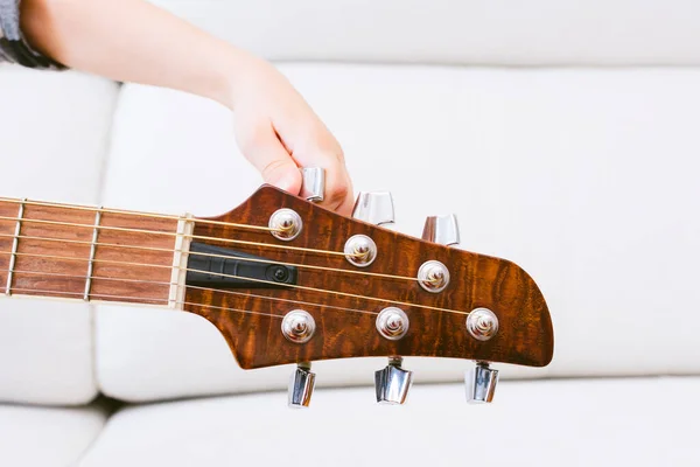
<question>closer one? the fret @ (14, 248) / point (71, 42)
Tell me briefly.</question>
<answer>Should be the fret @ (14, 248).</answer>
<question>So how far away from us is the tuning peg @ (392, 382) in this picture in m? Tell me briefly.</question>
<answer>Looks like 0.484 m.</answer>
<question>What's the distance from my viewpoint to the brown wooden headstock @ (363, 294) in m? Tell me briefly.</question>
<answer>The depth is 0.485 m.</answer>
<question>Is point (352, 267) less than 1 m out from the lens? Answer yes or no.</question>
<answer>yes</answer>
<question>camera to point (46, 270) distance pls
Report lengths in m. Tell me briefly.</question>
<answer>I'd estimate 0.497 m.</answer>
